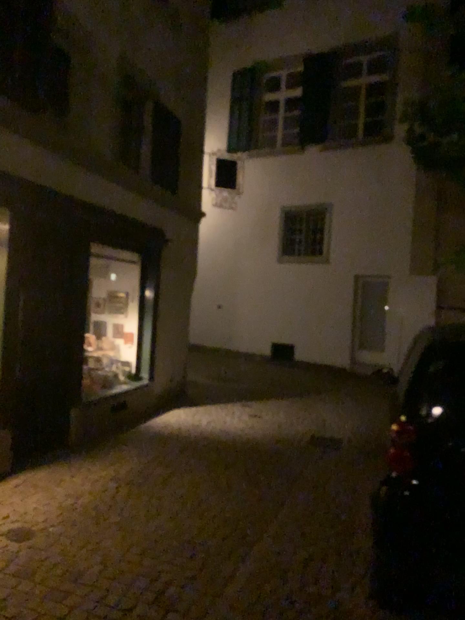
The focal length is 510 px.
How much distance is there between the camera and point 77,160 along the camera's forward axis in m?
4.80

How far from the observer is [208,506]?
3.96 metres

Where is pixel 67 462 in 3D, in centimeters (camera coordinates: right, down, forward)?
(-147, 143, 457)

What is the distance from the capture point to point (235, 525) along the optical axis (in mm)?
3676

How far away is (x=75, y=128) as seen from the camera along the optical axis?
15.5ft

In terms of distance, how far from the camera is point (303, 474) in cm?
482

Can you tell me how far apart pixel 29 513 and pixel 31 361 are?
1.41 metres

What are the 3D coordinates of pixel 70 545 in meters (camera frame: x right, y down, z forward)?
(-1.00, 1.50, 3.17)

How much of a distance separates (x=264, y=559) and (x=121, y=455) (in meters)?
2.10

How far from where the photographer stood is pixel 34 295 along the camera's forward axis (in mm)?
4500

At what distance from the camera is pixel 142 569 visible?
9.86 feet

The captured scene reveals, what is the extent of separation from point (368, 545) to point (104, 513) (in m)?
1.86

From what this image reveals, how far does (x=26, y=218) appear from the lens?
14.1 ft

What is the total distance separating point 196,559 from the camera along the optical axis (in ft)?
10.4

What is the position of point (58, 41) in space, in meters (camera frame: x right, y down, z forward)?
(-1.48, -2.24, 4.36)
